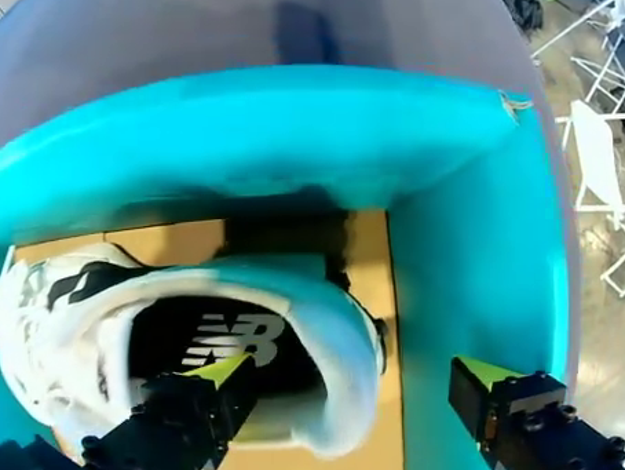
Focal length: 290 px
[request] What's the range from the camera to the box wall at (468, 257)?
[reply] 10.3 cm
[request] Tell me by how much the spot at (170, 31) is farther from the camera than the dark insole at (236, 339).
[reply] 6.6 cm
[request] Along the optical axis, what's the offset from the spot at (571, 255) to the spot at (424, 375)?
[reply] -6.8 cm
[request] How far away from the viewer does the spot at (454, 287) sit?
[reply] 11.5 cm
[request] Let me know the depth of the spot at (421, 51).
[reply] 22.2 cm
